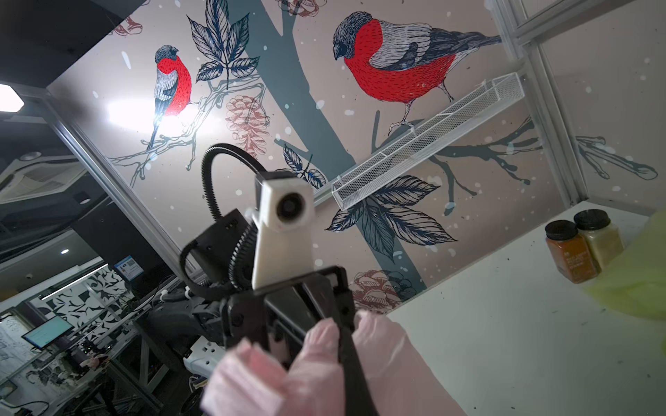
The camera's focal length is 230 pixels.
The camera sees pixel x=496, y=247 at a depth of 686 millimeters.
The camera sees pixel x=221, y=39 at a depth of 563 millimeters.
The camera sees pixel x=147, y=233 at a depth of 644 millimeters.
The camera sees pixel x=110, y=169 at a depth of 625 millimeters.
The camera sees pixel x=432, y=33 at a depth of 560 millimeters.
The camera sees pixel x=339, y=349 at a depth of 81 millimeters.
